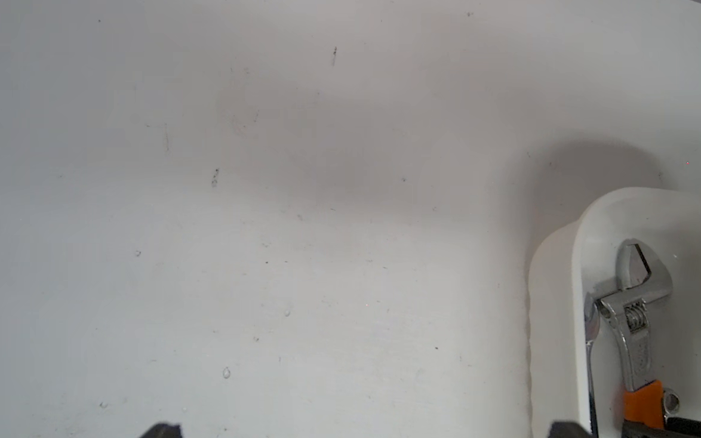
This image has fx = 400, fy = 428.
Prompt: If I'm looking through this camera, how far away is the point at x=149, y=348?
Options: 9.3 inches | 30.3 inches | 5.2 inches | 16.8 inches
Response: 9.3 inches

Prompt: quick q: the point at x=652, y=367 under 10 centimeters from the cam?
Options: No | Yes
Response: No

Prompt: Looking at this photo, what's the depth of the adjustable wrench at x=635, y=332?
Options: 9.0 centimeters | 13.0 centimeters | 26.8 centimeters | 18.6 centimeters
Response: 26.8 centimeters

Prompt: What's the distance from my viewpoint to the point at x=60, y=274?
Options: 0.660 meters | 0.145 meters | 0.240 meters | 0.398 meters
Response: 0.240 meters

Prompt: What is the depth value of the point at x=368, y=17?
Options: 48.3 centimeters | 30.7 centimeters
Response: 30.7 centimeters

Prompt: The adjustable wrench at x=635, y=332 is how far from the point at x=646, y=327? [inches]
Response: 0.4 inches.

